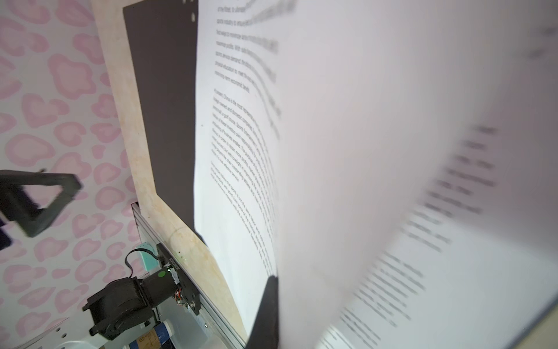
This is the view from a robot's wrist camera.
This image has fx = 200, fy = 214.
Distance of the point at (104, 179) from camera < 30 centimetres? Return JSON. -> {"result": false}
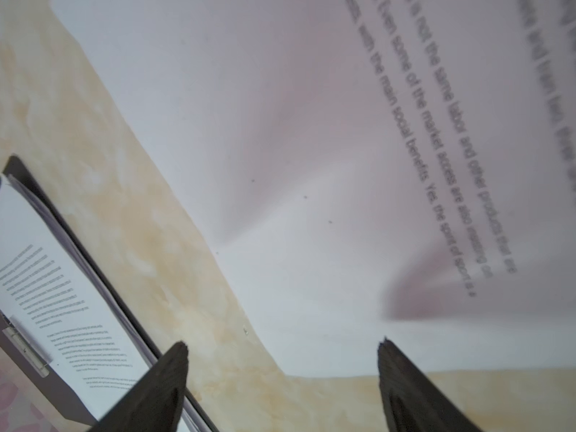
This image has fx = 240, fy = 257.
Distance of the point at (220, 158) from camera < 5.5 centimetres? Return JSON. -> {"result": false}
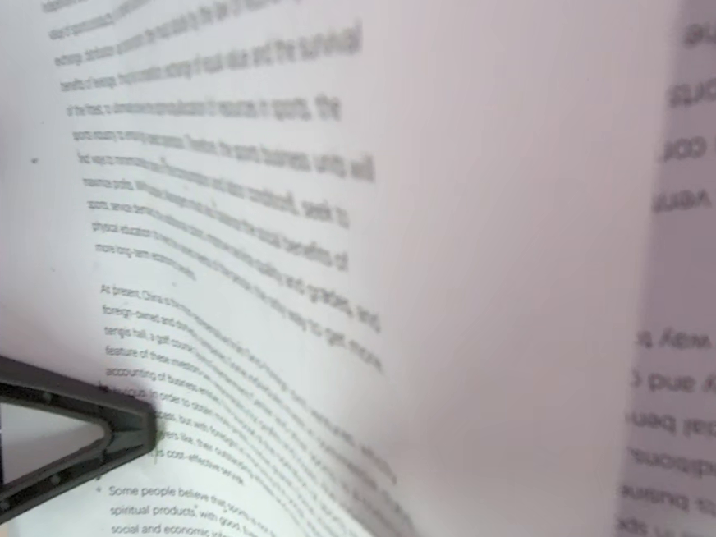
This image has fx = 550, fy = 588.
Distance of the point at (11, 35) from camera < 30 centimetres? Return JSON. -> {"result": true}
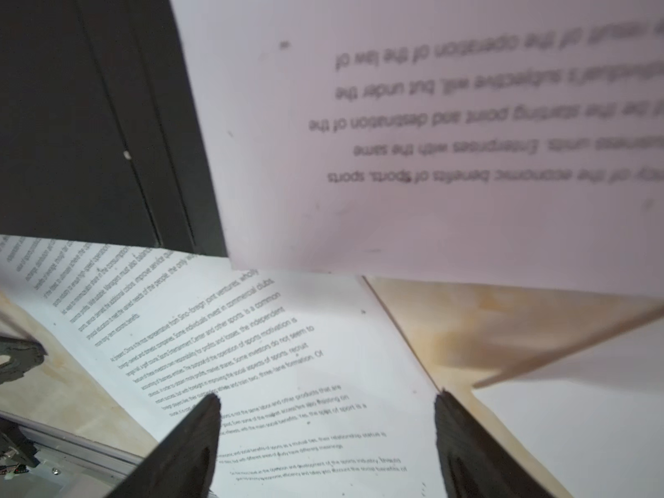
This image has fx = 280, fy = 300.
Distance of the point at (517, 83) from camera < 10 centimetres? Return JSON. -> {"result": true}
